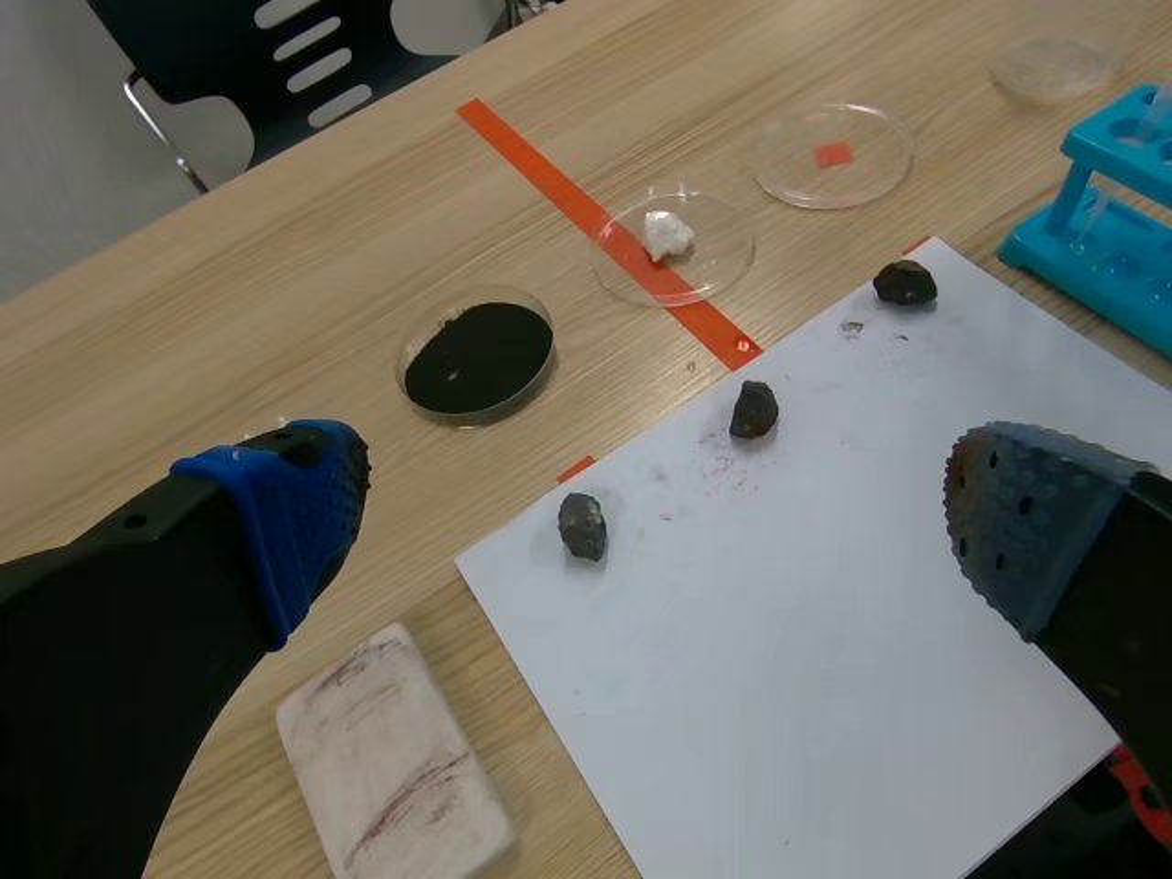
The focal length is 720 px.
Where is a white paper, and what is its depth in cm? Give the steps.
Pixel: (779, 685)
Endpoints: (736, 376), (1028, 820)
Apparent size = √((1028 − 736)² + (820 − 376)²) = 531 px
Actual size ≈ 21.0 cm
Depth = focal length × actual size / apparent size = 720 × 21.0 / 531 = 28.5 cm
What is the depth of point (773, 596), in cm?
29.3
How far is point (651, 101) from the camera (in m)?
0.485
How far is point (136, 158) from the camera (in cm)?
95.9
